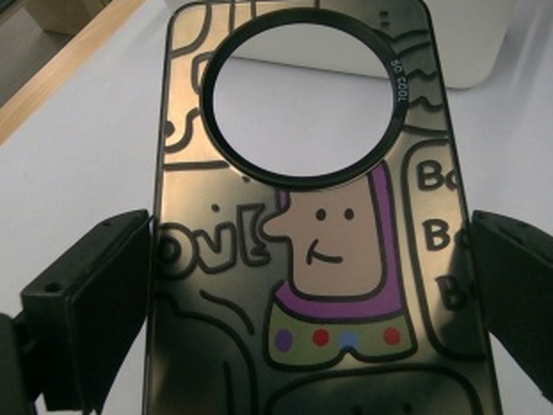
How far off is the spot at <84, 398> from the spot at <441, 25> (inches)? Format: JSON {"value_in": 10.2}
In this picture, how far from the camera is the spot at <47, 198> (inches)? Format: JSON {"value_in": 12.4}
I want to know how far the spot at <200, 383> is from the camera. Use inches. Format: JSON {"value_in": 3.0}
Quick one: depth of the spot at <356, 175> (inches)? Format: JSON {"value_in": 3.5}
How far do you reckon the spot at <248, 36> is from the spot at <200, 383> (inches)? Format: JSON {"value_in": 3.5}
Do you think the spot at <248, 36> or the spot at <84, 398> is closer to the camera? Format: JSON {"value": "spot at <84, 398>"}
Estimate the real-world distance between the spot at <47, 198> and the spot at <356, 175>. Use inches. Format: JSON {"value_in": 12.1}
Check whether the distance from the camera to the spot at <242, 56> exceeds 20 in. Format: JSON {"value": false}
